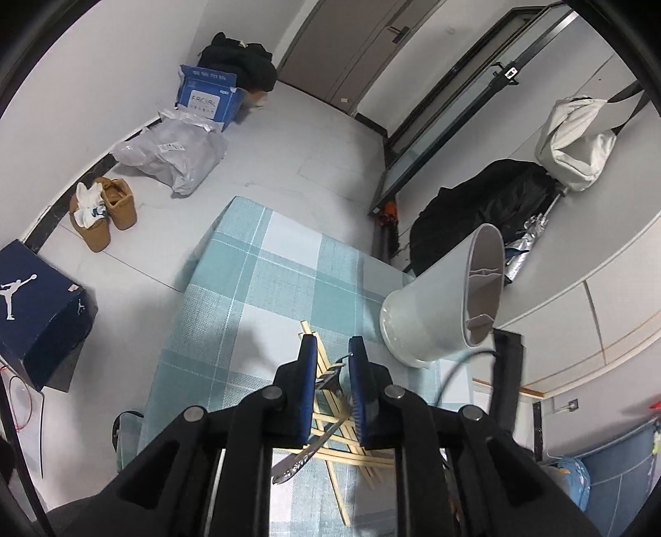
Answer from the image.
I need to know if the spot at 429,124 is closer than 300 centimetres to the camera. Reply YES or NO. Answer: YES
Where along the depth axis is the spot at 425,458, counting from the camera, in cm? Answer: That's 4.9 centimetres.
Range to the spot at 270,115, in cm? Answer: Looks like 134.8 centimetres.
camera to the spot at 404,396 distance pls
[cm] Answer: Approximately 7.4 centimetres.
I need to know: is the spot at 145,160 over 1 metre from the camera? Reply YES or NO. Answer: NO
